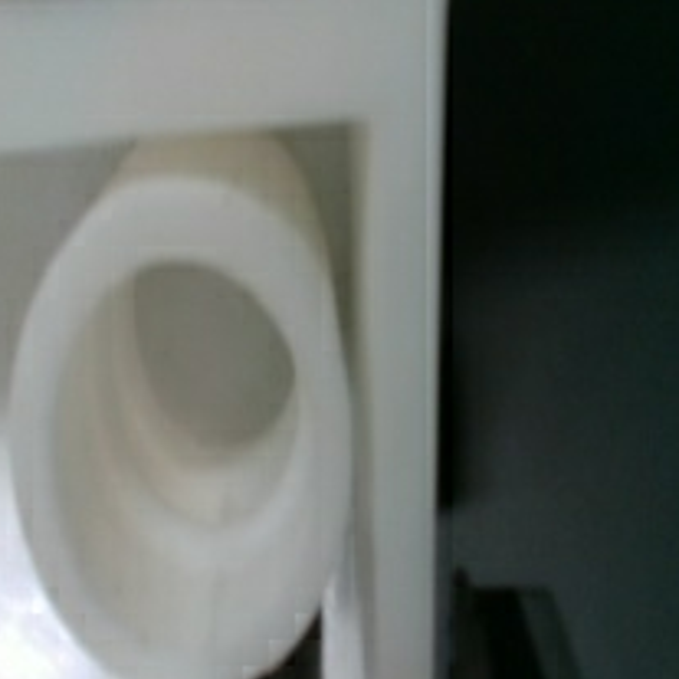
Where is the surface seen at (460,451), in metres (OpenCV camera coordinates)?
(0.022, 0.011, 0.093)

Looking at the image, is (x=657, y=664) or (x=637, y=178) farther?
(x=657, y=664)

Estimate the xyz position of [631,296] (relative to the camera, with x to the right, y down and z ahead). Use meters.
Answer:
(0.051, -0.004, 0.090)

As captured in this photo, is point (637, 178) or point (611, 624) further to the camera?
point (611, 624)

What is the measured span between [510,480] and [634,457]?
25mm

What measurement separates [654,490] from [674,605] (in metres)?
0.018

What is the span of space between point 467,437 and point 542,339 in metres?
0.016

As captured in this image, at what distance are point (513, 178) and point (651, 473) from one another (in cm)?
4.6

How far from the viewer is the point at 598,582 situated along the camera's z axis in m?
0.103

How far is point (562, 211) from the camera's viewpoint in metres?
0.085

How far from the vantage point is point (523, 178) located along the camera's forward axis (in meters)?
0.084

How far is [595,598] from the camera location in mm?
104

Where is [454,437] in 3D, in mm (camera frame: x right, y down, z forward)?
(21, 10, 93)

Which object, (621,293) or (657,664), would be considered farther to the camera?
(657,664)

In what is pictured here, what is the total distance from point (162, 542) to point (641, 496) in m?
0.089

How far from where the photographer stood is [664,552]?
0.339ft

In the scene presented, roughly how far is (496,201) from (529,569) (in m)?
0.043

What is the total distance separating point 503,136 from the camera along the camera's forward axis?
3.22 inches

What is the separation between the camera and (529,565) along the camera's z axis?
0.100 metres

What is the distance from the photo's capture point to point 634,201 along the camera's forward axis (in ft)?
0.283

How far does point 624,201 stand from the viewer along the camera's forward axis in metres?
0.086
